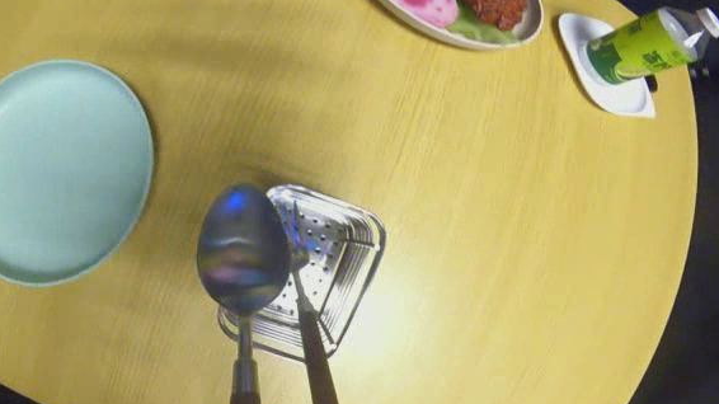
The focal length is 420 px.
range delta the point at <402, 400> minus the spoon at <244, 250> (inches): 5.9
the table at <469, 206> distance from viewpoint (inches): 13.5
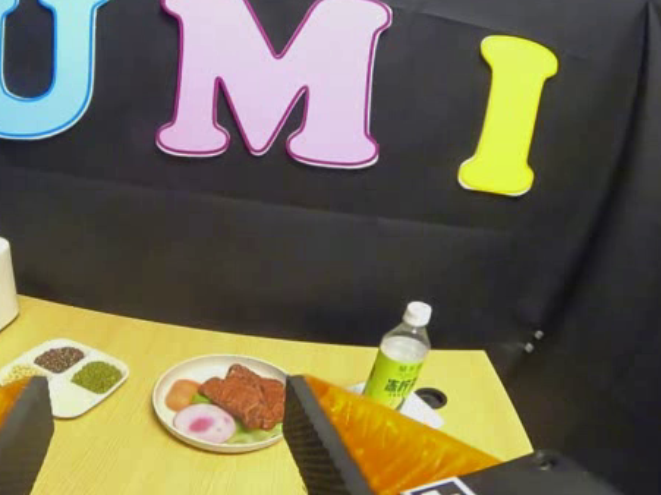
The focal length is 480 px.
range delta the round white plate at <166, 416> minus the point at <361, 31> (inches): -5.6
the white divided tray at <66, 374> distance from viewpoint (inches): 22.7
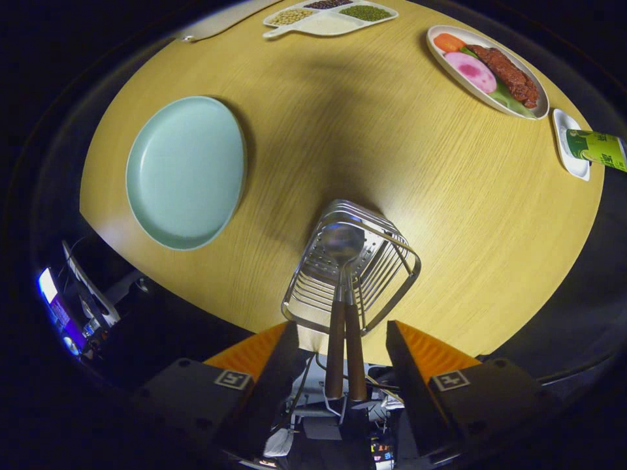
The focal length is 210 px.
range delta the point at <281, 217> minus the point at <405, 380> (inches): 6.3
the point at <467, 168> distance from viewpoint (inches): 6.9
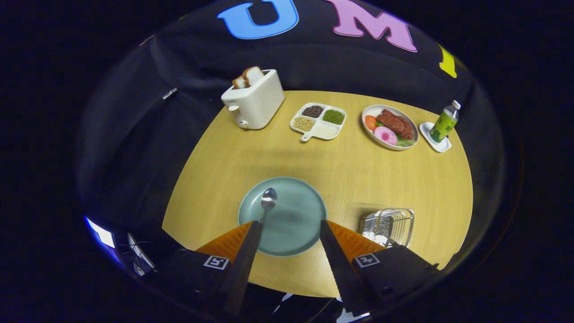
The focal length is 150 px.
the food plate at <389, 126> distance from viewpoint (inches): 14.2
